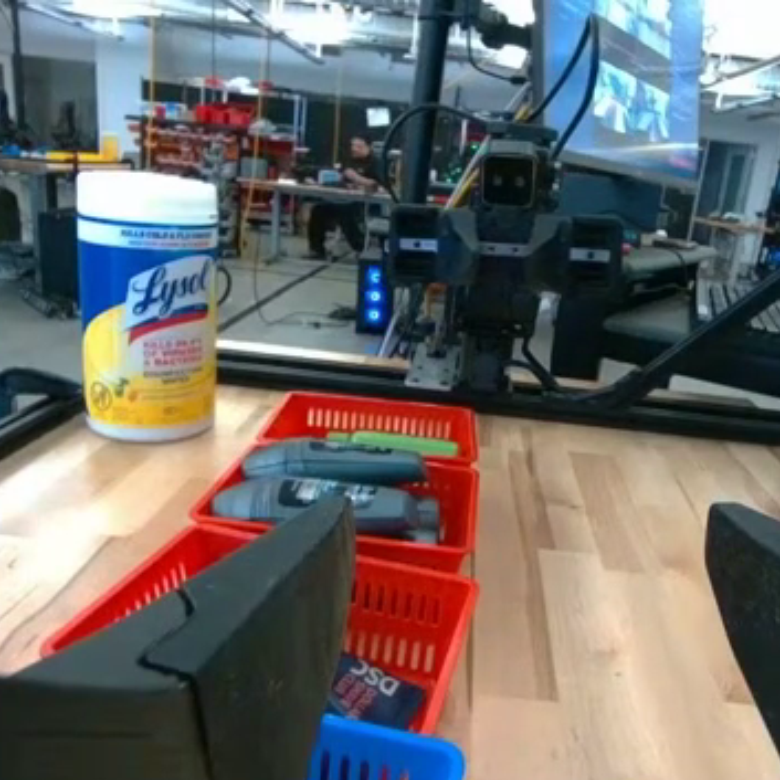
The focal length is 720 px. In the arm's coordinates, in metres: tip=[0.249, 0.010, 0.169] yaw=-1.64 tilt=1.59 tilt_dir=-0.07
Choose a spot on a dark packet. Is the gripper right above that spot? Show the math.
Dark packet: pixel (381, 692)
Going straight down, the gripper lands: below the picture
Gap right in the picture ≈ -0.031 m
Gap up in the picture ≈ 0.176 m
Picture right, in the arm's axes = (cos(yaw), sin(yaw)) = (cos(-1.64), sin(-1.64)) = (-0.069, -0.998)
Picture up, in the arm's axes = (-sin(yaw), cos(yaw)) = (0.998, -0.069)
Move = gap right × picture right + gap up × picture up = -0.031 × (-0.069, -0.998) + 0.176 × (0.998, -0.069) = (0.178, 0.019) m
New position = tip + move = (0.249, 0.010) + (0.178, 0.019) = (0.427, 0.029) m
Distance to move = √(0.178² + 0.019²) = 0.179 m
Lined up (within 0.02 m)? 0.179 ≥ 0.02, so no
